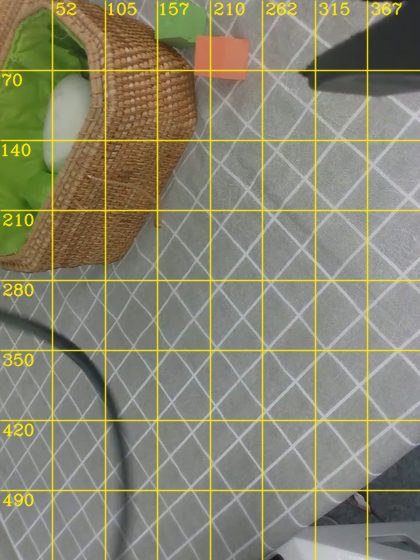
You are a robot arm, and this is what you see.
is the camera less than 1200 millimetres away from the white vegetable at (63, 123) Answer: yes
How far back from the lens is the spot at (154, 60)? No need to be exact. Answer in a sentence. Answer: Looking through the camera, the spot at (154, 60) is about 480 millimetres away.
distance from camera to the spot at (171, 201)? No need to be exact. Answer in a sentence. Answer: In camera coordinates, the spot at (171, 201) has a depth of 563 millimetres.
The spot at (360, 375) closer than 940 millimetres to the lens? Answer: yes
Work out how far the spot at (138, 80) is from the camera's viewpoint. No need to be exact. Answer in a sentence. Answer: The spot at (138, 80) appears at a camera distance of 462 millimetres.
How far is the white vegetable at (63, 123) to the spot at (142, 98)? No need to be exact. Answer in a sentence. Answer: A string stretched from the white vegetable at (63, 123) to the spot at (142, 98) would measure 122 millimetres.
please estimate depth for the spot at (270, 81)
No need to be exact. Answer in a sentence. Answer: In this image, the depth of the spot at (270, 81) is roughly 472 millimetres.
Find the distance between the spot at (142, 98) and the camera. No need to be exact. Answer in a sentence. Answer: The z-distance from the camera to the spot at (142, 98) is 466 millimetres.
